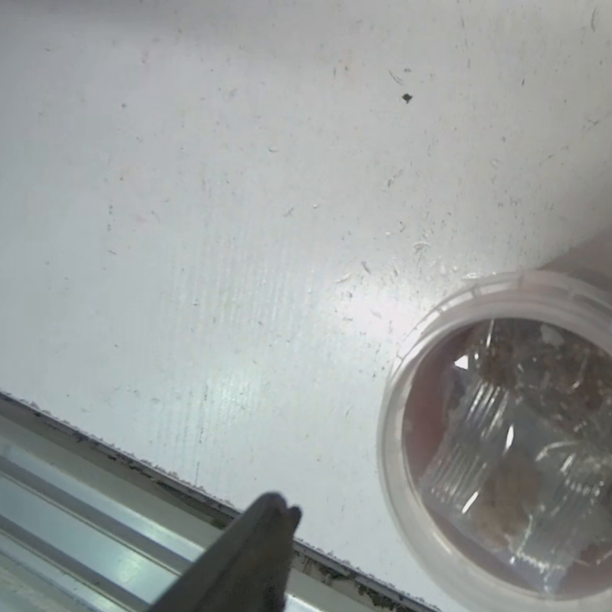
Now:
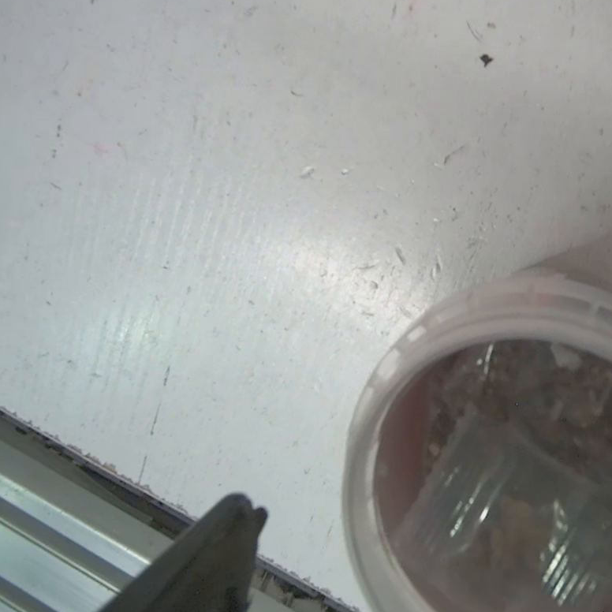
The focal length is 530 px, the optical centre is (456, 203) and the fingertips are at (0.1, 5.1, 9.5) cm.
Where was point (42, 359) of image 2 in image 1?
[116, 392]
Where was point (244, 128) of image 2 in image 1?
[238, 184]
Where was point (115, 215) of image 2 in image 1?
[156, 268]
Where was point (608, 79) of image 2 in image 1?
[502, 96]
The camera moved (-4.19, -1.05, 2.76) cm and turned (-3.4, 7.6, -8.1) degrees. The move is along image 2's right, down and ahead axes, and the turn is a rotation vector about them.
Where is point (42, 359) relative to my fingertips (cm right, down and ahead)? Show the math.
Match in image 1: (116, 392)
Lens distortion: small
With the camera's turn undone = (116, 392) rotated by (3.4, -7.6, 8.1) degrees = (-10, 316)
Disparity in x = -10 - 42 = -52 px
Pixels from centre = -10 - 456 = -466 px
Depth = (focal length × move right - pixels from centre × move ahead) / disparity = (530 × (-4.19) - (-466) × 2.76) / (-52) = (-2220.7 - (-1286.16)) / (-52) = -934.54 / (-52) = 18.0 cm
Right of the camera ≈ -14.2 cm
Down from the camera ≈ 4.9 cm
Offset = (right, down, depth) - fingertips = (-14.2, 4.9, 18.0) - (0.1, 5.1, 9.5) = (-14.3, -0.2, 8.5) cm
Would closing now pinch that exact spot? no
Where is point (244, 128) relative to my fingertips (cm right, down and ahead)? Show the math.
Match in image 1: (238, 184)
Lens distortion: small
With the camera's turn undone = (238, 184) rotated by (3.4, -7.6, 8.1) degrees = (157, 112)
Disparity in x = 157 - 244 = -87 px
Pixels from centre = 157 - 456 = -299 px
Depth = (focal length × move right - pixels from centre × move ahead) / disparity = (530 × (-4.19) - (-299) × 2.76) / (-87) = (-2220.7 - (-825.24)) / (-87) = -1395.46 / (-87) = 16.0 cm
Right of the camera ≈ -6.5 cm
Down from the camera ≈ -2.1 cm
Offset = (right, down, depth) - fingertips = (-6.5, -2.1, 16.0) - (0.1, 5.1, 9.5) = (-6.6, -7.2, 6.5) cm
Would closing now pinch that exact spot? no
